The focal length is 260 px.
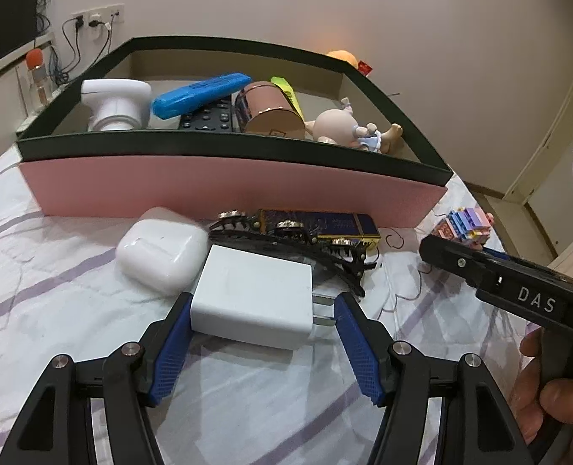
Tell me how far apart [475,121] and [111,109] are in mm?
2030

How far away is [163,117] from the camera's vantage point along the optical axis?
6.46 inches

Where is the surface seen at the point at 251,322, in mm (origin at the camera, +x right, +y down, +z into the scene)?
(-13, 35, 97)

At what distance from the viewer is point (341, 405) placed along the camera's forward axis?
0.336 feet

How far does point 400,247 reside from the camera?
178mm

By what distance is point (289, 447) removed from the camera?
0.279 feet

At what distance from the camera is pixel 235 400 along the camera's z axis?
0.309 ft

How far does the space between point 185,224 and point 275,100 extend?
0.112 m

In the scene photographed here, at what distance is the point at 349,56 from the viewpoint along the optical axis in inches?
32.73

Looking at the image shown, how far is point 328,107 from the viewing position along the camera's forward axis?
29.3 cm

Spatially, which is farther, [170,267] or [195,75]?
[195,75]

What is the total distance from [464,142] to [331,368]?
2039 millimetres

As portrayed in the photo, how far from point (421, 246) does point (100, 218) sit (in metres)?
0.205

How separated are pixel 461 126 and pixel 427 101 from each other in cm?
41.5

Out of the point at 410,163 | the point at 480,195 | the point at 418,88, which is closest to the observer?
the point at 410,163

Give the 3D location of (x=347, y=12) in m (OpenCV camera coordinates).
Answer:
(0.289, -0.931, 0.795)

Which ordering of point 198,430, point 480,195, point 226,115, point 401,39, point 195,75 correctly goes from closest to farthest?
1. point 198,430
2. point 226,115
3. point 195,75
4. point 401,39
5. point 480,195

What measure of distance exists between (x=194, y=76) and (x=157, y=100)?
5.70 inches

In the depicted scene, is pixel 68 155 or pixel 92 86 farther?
pixel 92 86

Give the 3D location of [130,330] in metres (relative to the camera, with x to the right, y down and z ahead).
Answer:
(-0.071, 0.046, 0.098)

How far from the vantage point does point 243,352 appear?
109 mm

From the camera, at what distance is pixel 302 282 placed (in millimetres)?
114

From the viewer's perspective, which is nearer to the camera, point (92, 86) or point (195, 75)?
point (92, 86)
